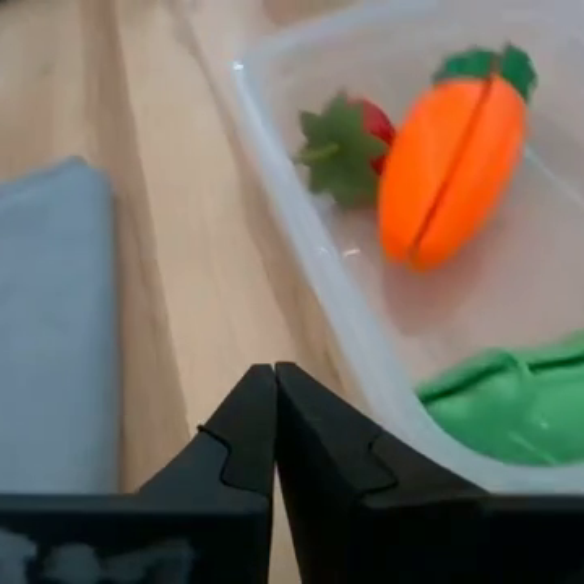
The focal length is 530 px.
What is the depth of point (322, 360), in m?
0.16
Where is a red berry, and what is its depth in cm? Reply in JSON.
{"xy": [349, 138], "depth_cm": 17.8}
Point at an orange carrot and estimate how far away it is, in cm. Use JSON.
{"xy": [458, 154], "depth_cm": 15.4}
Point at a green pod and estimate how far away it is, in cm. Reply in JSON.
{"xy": [576, 390], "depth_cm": 11.0}
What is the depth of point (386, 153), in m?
0.17
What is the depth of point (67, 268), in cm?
19.2
